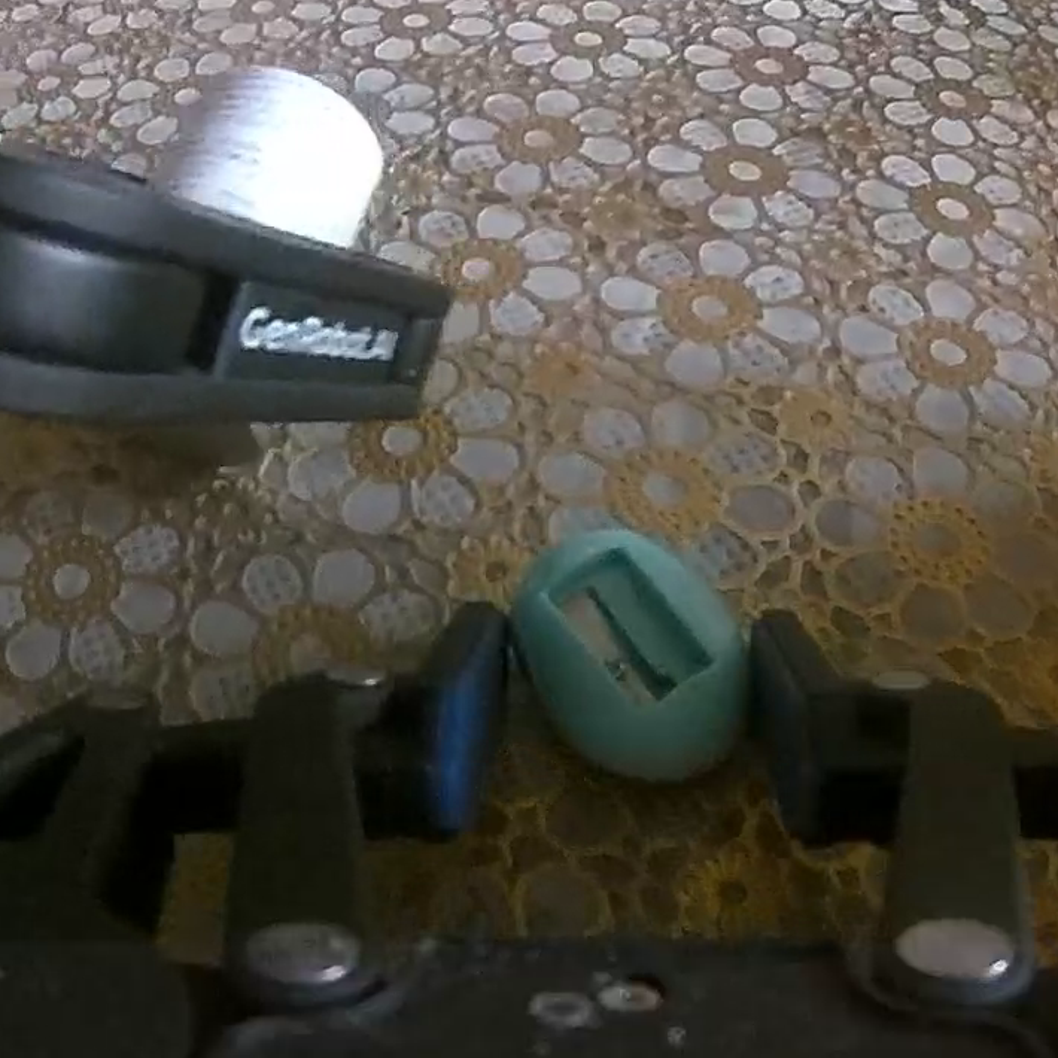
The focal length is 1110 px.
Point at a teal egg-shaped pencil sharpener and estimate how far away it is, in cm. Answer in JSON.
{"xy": [635, 654], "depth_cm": 14.9}
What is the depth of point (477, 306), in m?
0.225
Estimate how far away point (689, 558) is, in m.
0.188
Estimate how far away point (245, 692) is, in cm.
16.7
